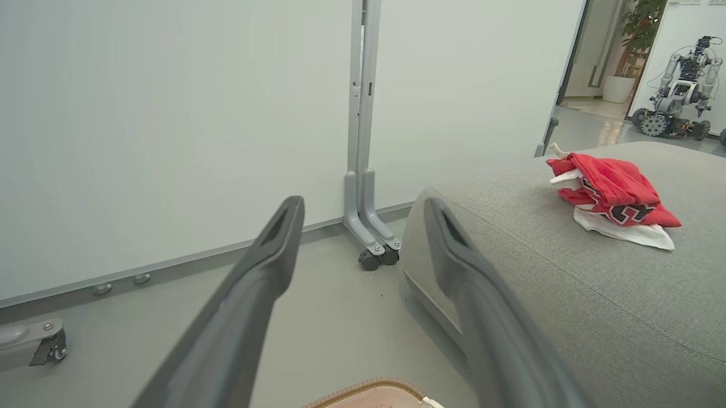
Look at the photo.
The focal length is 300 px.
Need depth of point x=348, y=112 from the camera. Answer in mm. 834 millimetres
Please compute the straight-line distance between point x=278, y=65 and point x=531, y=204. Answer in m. 0.610 metres
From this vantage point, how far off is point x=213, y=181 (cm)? 72.1 centimetres
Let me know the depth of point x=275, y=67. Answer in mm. 682 millimetres
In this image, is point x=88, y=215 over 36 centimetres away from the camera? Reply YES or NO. YES
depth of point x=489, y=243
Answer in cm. 50.2 centimetres
